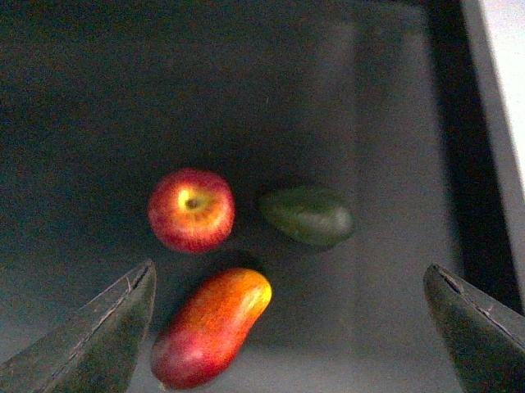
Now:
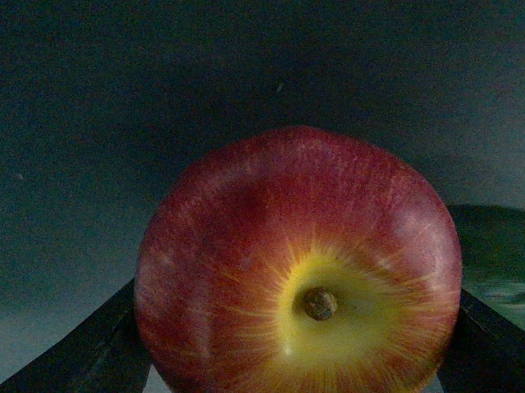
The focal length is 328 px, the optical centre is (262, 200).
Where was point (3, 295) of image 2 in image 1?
[88, 247]
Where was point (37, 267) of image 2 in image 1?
[103, 234]
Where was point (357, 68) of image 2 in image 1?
[244, 144]
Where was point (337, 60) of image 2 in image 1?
[236, 142]
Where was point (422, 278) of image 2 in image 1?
moved
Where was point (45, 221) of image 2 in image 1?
[108, 214]
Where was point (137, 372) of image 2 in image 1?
on the gripper
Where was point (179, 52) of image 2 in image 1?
[168, 144]
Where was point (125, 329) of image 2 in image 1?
on the gripper
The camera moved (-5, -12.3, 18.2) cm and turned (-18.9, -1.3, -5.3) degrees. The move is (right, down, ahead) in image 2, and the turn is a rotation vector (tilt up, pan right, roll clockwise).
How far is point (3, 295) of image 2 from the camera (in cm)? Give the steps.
Match in image 1: (88, 247)
Lens distortion: small
Without the rotation = (88, 247) rotated by (18.9, 1.3, 5.3) degrees = (96, 122)
Shift in y = 122 - 295 = -173 px
Pixels from centre = 122 - 200 = -78 px
Depth = (focal length * move down - pixels from centre * move ahead) / shift = (328 * (-12.3) - (-78) * 18.2) / (-173) = (-4034.4 - (-1419.6)) / (-173) = -2614.8 / (-173) = 15.1 cm
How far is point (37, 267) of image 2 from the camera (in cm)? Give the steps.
Match in image 1: (103, 234)
Lens distortion: small
Without the rotation = (103, 234) rotated by (18.9, 1.3, 5.3) degrees = (110, 110)
Shift in y = 110 - 267 = -157 px
Pixels from centre = 110 - 200 = -90 px
Depth = (focal length * move down - pixels from centre * move ahead) / shift = (328 * (-12.3) - (-90) * 18.2) / (-157) = (-4034.4 - (-1638)) / (-157) = -2396.4 / (-157) = 15.3 cm
